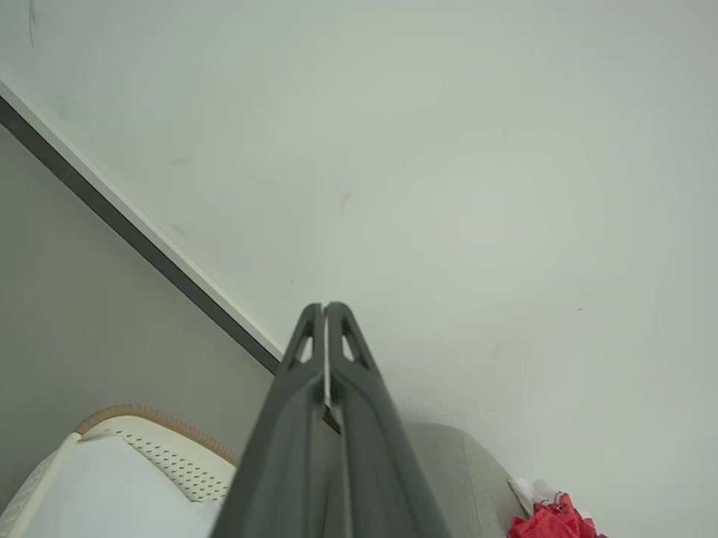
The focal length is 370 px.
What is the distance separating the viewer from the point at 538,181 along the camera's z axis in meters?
0.573

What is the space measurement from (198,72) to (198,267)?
329 mm

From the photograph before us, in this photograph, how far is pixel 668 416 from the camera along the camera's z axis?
2.741 ft

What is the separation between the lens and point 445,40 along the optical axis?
0.481 meters

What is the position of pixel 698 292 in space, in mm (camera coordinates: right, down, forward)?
(581, 41, 667)

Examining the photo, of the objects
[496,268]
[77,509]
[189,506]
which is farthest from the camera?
[496,268]

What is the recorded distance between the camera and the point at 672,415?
2.739 feet

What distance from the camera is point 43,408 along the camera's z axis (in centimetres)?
39.8

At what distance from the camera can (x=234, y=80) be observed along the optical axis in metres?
0.501

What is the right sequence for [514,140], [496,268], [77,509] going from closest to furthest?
[77,509]
[514,140]
[496,268]

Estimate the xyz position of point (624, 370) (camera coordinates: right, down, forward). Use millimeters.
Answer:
(529, 205, 767)

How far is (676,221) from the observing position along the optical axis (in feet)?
1.976

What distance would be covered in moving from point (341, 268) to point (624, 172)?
445mm

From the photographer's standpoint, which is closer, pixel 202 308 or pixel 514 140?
pixel 514 140

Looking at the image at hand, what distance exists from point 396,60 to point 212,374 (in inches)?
23.59

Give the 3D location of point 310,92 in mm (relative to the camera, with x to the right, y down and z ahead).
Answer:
(-68, -246, 510)

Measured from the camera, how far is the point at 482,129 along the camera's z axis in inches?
21.11

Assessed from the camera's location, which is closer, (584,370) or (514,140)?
(514,140)

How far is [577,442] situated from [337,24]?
100.1 centimetres

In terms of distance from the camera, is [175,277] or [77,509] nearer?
[77,509]

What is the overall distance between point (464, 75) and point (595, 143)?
0.211 m

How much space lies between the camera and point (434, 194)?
58.6 centimetres

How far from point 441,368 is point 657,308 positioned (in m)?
0.391
